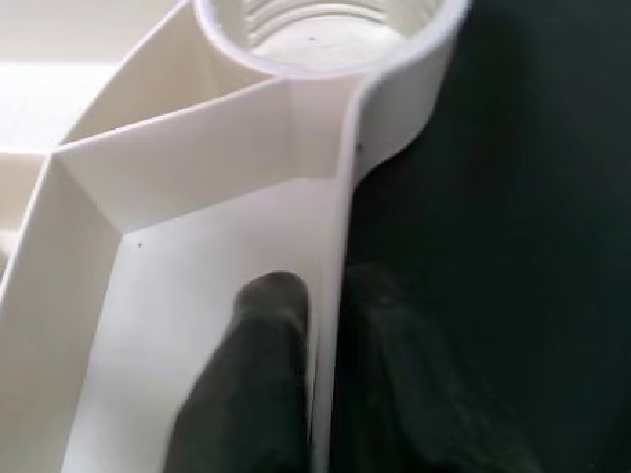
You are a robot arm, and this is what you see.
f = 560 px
If I'm looking through this camera, how far away is point (78, 457)? 4.7 inches from the camera.
Can you tell if point (86, 310) is more than 4 inches away from the camera? Reply YES or NO. YES
Looking at this photo, is point (296, 355) or point (80, 371) farther from where the picture was taken? Point (80, 371) is farther.
How far is point (86, 310) away from point (395, 371)? Close to 3.4 inches.
closer to camera: point (115, 393) or point (369, 293)? Point (369, 293) is nearer the lens.
Camera-to-point (395, 371) range? Somewhere near 2.6 inches.
